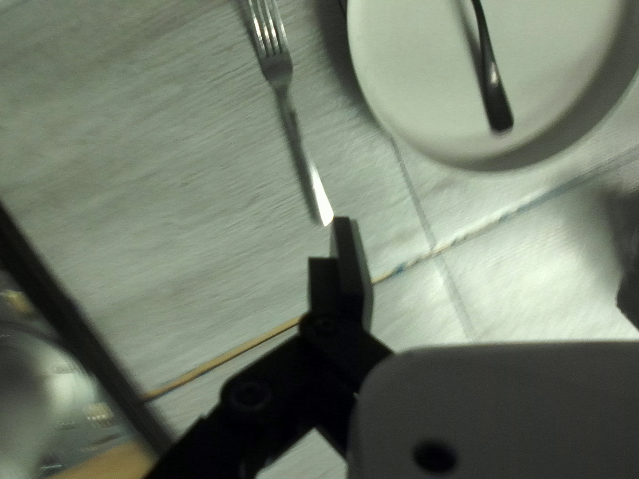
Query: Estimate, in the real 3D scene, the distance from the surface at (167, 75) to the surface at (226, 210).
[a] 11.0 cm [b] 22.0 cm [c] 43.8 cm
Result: [a]
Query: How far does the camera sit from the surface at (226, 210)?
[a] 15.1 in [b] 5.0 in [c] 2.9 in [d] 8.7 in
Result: [a]
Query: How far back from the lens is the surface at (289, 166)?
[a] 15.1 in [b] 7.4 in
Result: [a]
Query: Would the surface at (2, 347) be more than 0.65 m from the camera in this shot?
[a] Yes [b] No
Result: [b]
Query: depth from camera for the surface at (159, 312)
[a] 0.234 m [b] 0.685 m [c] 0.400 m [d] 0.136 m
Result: [c]
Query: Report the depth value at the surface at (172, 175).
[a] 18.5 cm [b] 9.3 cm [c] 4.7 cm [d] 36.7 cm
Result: [d]
